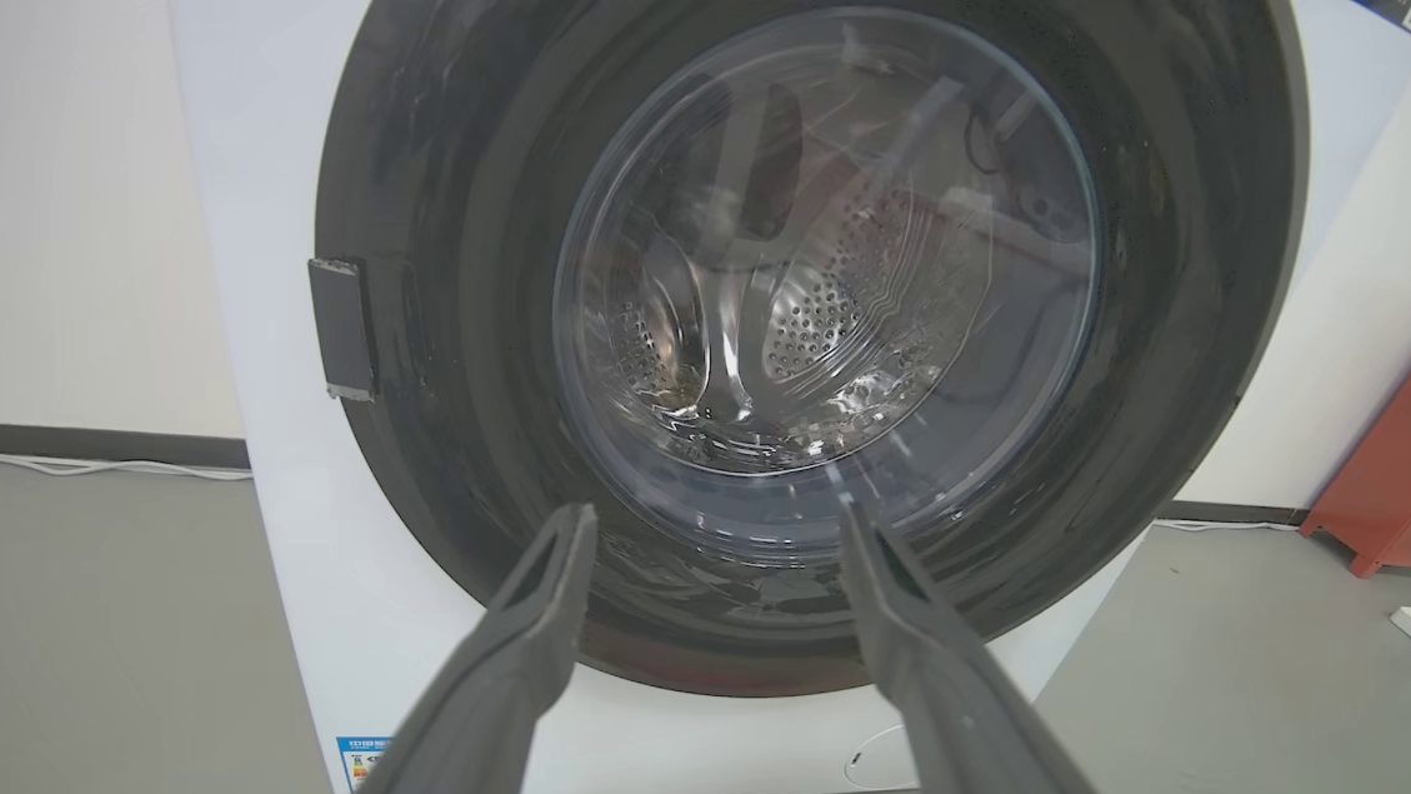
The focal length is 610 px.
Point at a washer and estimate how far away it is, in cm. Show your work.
Location: (757, 258)
Opposite edges: (241, 404), (1234, 404)
Apparent size = 1234 − 241 = 993 px
Real size ≈ 53.9 cm
Distance from the camera = focal length × real size ÷ apparent size = 610 × 53.9 ÷ 993 = 33.1 cm
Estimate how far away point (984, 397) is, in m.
0.387
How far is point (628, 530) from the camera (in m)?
0.360
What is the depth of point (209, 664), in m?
0.610
